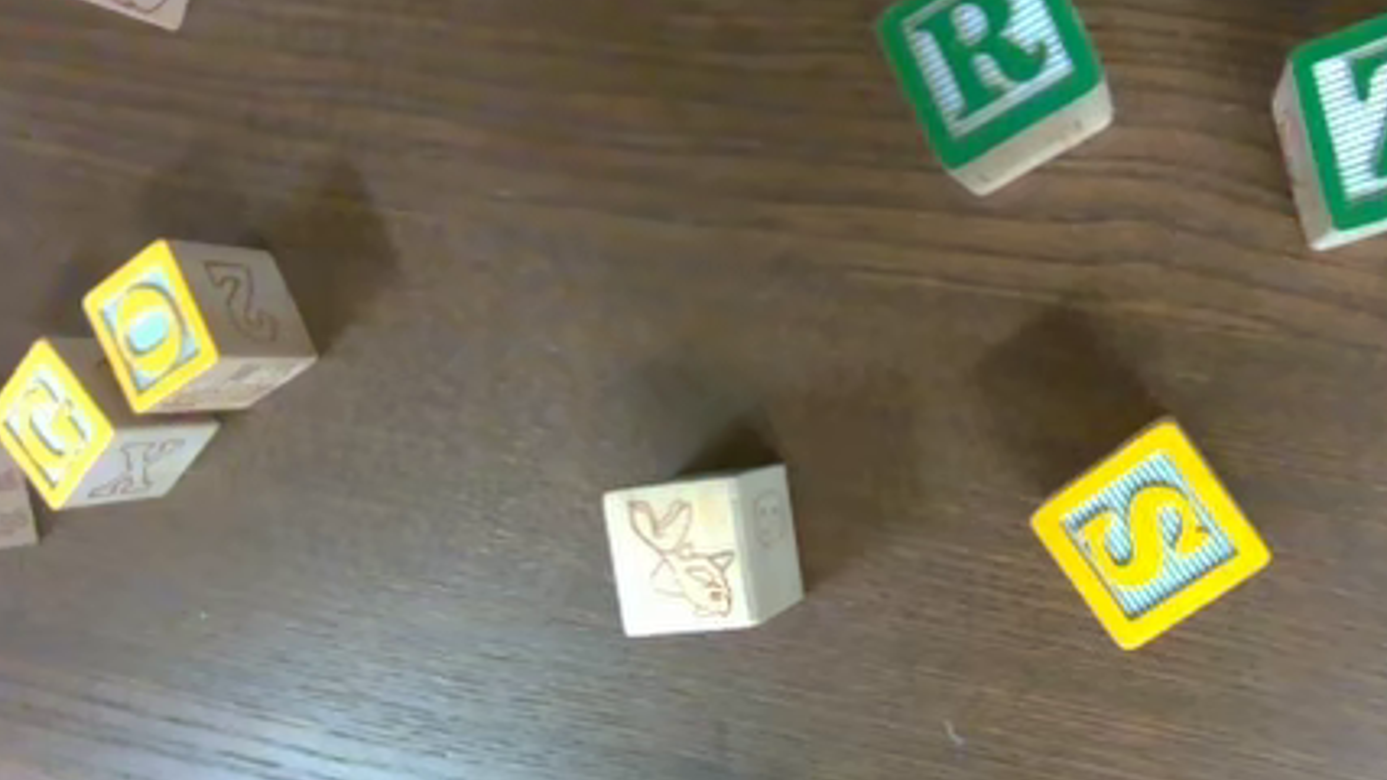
Turn the image a quarter turn anticlockwise: which of the yellow cube at pixel column 1151, row 537 or the green-edged cube at pixel column 982, row 37 is then nearer the right-hand edge? the yellow cube
Which half of the picture (right or left) would you mask so that the green-edged cube at pixel column 982, row 37 stays visible? left
